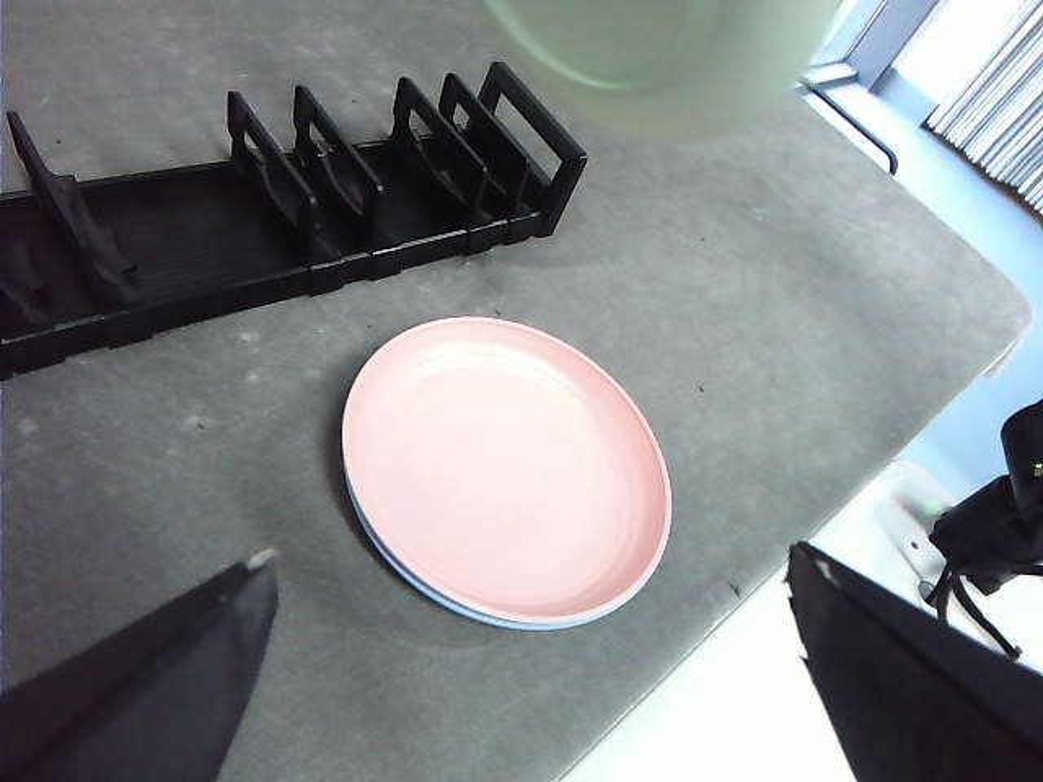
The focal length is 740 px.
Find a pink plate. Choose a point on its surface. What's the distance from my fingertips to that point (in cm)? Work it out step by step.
Where the fingertips would meet: at (539, 569), depth ≈ 12.3 cm
Pink plate: at (506, 465), depth ≈ 45.6 cm
Forward = object depth - fingertip depth = 45.6 - 12.3 = 33.3 cm
Right of the fingertips ≈ -1.8 cm
Down from the fingertips ≈ 1.6 cm
Total distance = sqrt(forward^2 + right^2 + down^2) = sqrt(33.3^2 + (-1.8)^2 + 1.6^2) = 33.4 cm
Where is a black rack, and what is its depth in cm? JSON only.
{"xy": [114, 261], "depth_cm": 43.8}
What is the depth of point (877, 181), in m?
0.898
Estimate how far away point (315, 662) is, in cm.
35.6
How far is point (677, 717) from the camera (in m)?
0.406
